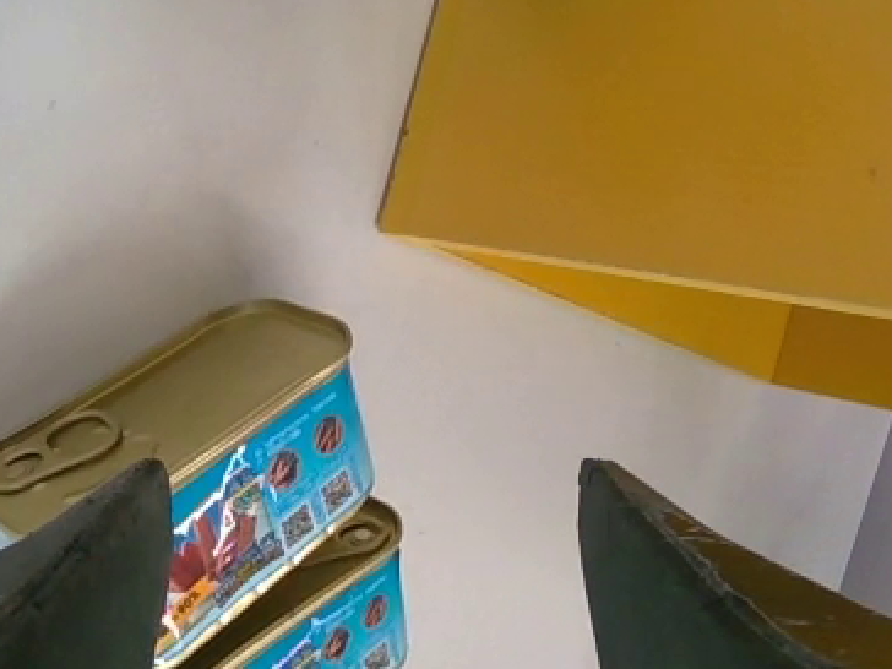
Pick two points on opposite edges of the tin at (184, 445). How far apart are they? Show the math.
Real span ≈ 7.0 cm
Edge pixels: (121, 371), (288, 567)
Span in pixels = √((288 − 121)² + (567 − 371)²) = 257 px
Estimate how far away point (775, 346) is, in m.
0.557
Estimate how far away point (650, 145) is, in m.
0.255
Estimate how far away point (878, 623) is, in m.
0.086
